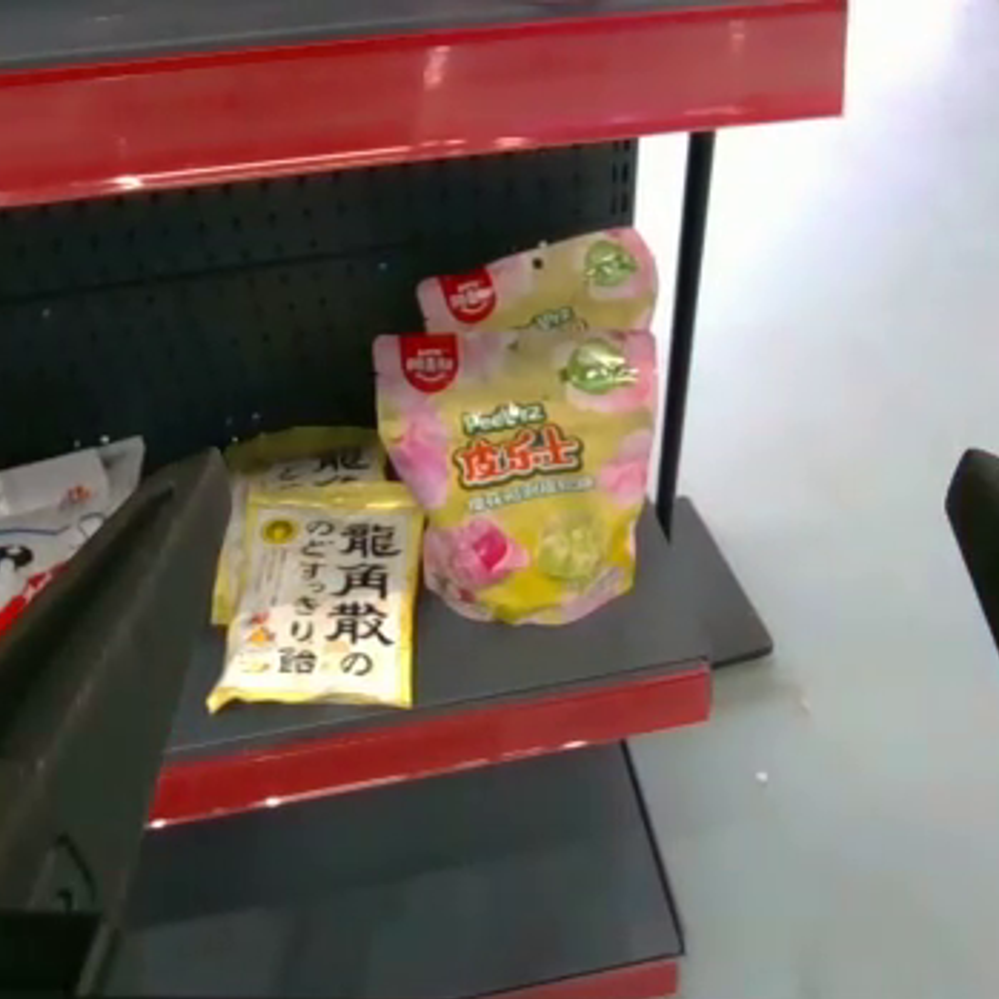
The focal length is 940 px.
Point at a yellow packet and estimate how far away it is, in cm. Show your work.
Pixel: (322, 631)
Endpoints: (243, 594), (414, 605)
Size in the image = √((414 - 243)² + (605 - 594)²) = 171 px
Real size ≈ 11.9 cm
Depth = focal length × real size / size in the image = 940 × 11.9 / 171 = 65.4 cm
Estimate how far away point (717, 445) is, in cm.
149.4
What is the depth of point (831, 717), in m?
1.175
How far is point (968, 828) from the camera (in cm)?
107.8
